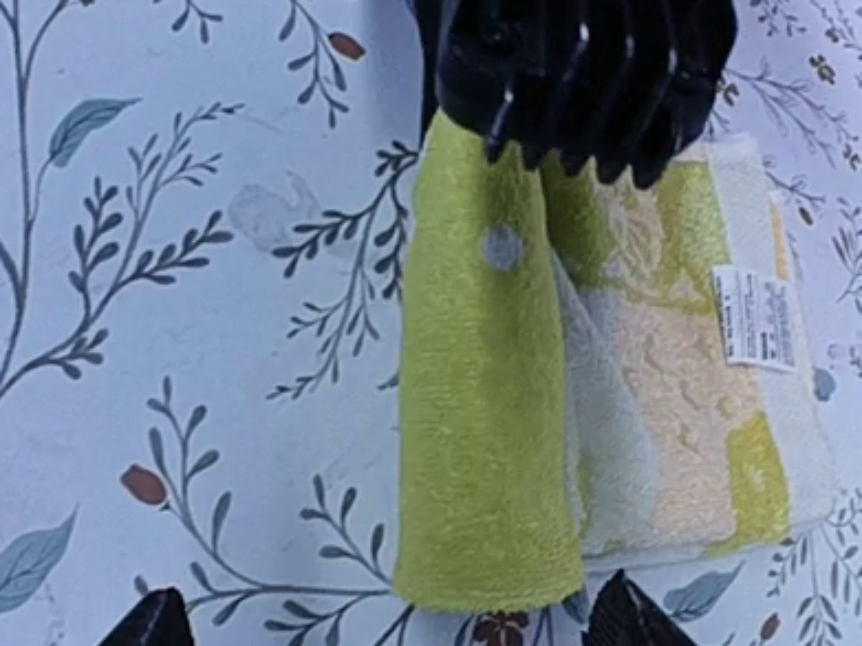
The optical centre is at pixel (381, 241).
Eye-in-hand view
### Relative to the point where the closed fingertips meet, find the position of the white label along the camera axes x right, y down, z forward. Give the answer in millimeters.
(111, -26, 111)

